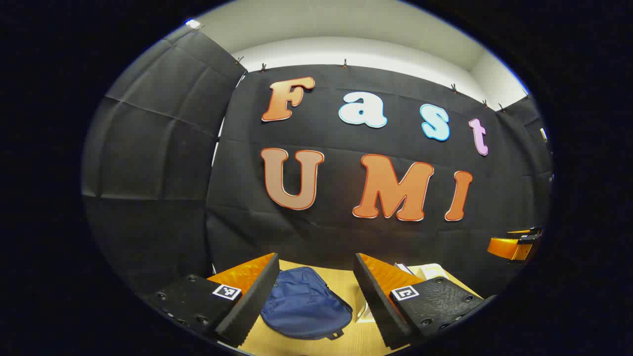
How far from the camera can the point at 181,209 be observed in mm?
622

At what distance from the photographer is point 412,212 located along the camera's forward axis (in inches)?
27.54

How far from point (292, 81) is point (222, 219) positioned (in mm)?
1095

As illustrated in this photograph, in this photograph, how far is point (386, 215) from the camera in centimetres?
72.5

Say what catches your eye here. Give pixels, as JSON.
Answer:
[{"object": "dark blue schoolbag", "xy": [302, 304]}]

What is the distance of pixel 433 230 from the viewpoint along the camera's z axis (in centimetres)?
69.2

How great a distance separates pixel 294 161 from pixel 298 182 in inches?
4.91

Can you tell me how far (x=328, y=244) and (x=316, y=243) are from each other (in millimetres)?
67

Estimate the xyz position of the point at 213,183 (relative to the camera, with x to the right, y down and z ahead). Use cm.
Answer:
(-63.7, 2.4, 84.3)

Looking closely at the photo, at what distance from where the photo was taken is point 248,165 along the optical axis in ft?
2.778

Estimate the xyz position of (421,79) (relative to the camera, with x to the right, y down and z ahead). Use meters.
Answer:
(0.747, -0.802, 0.704)

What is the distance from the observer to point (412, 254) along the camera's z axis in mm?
719

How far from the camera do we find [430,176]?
69.6cm

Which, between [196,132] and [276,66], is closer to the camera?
[196,132]

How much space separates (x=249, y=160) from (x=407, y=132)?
90.6 centimetres

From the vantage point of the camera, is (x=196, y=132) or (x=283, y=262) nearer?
(x=196, y=132)

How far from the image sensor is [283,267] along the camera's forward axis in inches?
31.97

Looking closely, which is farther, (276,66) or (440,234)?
(276,66)
